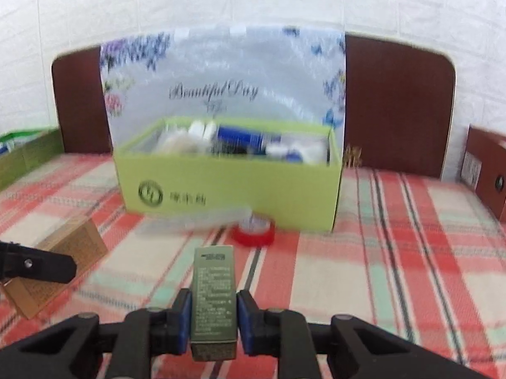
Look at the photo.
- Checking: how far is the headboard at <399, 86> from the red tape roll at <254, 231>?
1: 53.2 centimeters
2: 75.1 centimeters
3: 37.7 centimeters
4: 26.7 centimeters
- 3
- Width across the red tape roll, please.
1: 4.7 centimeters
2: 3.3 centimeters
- 1
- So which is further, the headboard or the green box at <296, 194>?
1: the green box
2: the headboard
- 2
